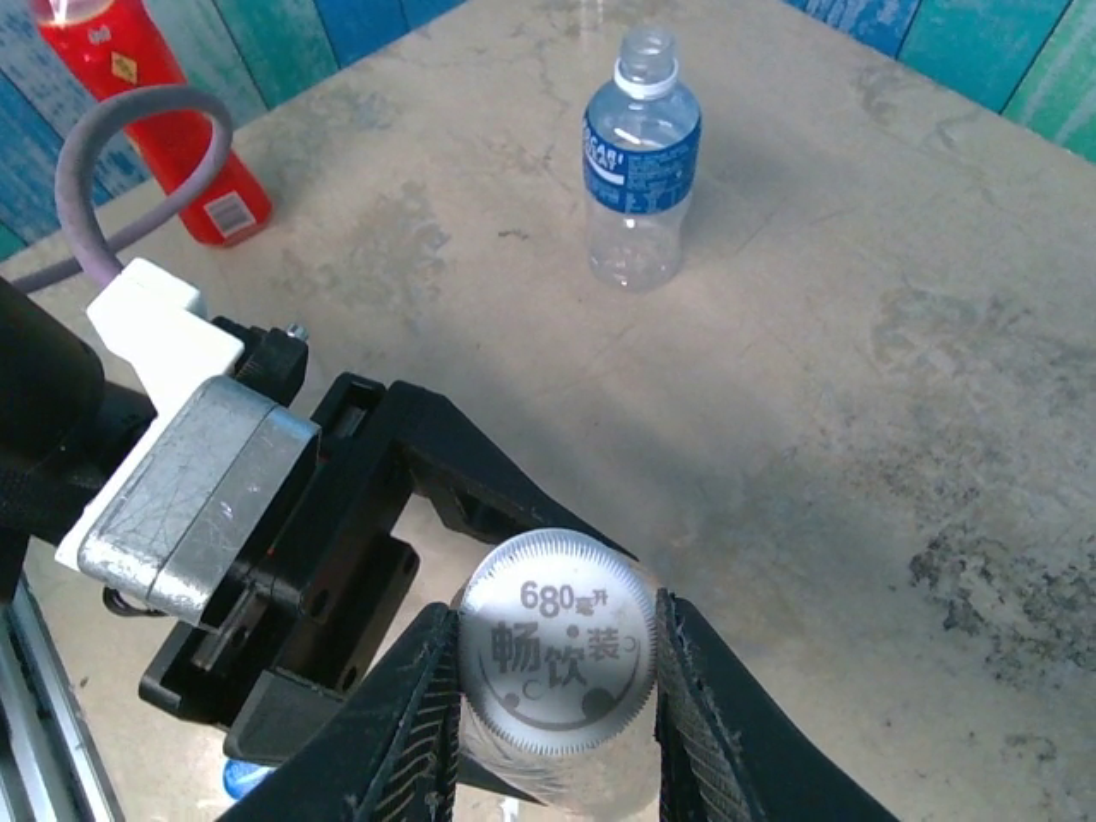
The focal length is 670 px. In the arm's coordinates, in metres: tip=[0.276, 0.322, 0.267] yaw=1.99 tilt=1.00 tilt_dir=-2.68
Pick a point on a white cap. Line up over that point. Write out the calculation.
White cap: at (557, 665)
Spot straight below the gripper: (558, 635)
Offset right in the picture ≈ 0.000 m
Offset up in the picture ≈ -0.004 m
Picture right, in the arm's axes = (cos(yaw), sin(yaw)) = (cos(1.99), sin(1.99)) = (-0.407, 0.913)
Picture up, in the arm's axes = (-sin(yaw), cos(yaw)) = (-0.913, -0.407)
Move = offset right * picture right + offset up * picture up = 0.000 * (-0.407, 0.913) + (-0.004) * (-0.913, -0.407) = (0.004, 0.002) m
New position = tip + move = (0.276, 0.322) + (0.004, 0.002) = (0.280, 0.324) m
Distance to move = sqrt(0.004^2 + 0.002^2) = 0.004 m
Lined up before the move (within 0.02 m)? 0.004 < 0.02, so yes
